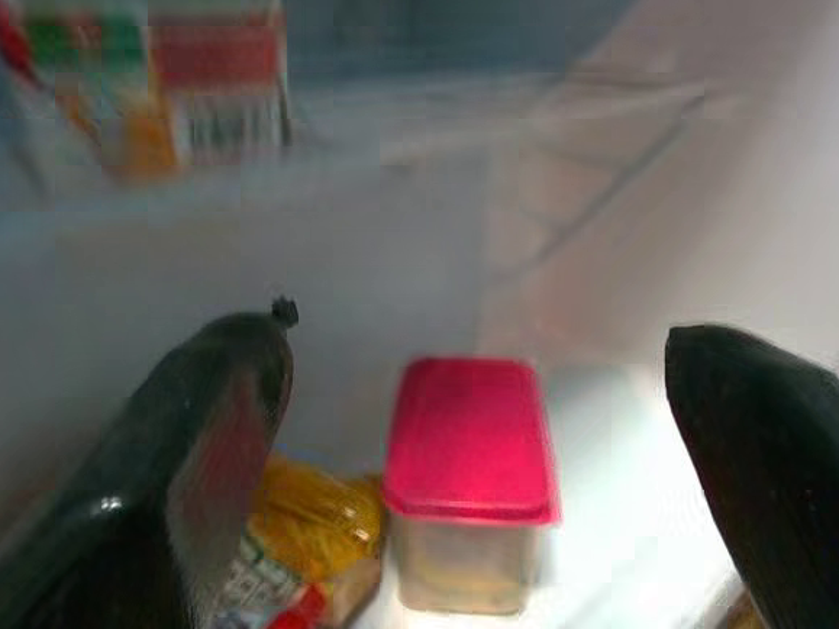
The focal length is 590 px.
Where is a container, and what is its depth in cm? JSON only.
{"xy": [470, 476], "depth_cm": 19.6}
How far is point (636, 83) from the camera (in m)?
0.309
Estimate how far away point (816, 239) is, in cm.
27.2
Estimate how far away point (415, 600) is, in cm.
21.3
